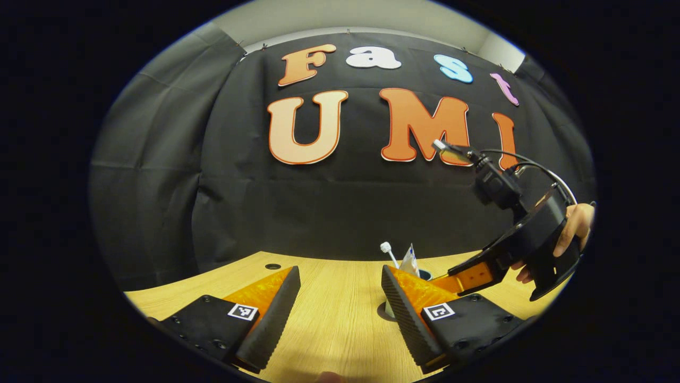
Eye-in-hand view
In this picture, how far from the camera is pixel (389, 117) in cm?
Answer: 52.9 centimetres.
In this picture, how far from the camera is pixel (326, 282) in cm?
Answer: 45.3 centimetres.
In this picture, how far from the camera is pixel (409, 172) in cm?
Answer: 55.2 centimetres.
